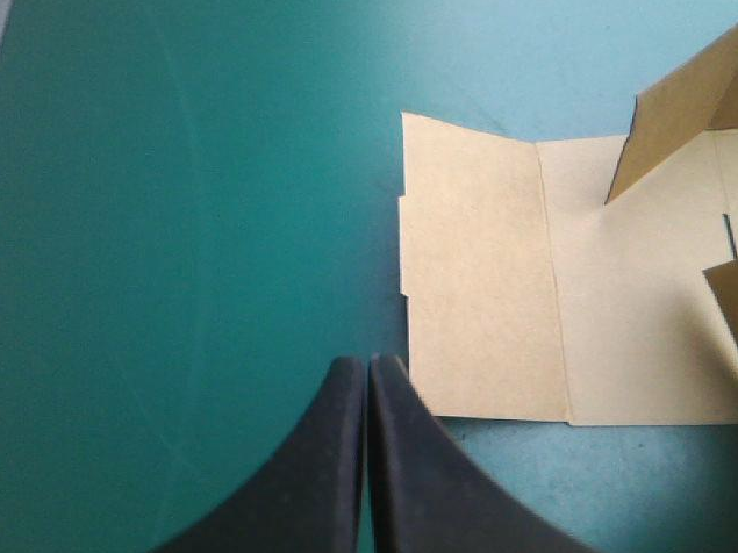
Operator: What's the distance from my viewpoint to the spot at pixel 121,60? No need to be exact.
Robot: roughly 42 centimetres
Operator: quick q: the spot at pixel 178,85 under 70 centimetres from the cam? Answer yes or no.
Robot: yes
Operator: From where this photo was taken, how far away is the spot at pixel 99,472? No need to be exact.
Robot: roughly 32 centimetres
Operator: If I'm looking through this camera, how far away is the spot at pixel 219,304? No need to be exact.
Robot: roughly 34 centimetres
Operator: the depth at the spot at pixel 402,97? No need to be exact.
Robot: roughly 37 centimetres
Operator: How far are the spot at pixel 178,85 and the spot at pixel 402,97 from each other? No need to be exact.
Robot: roughly 16 centimetres
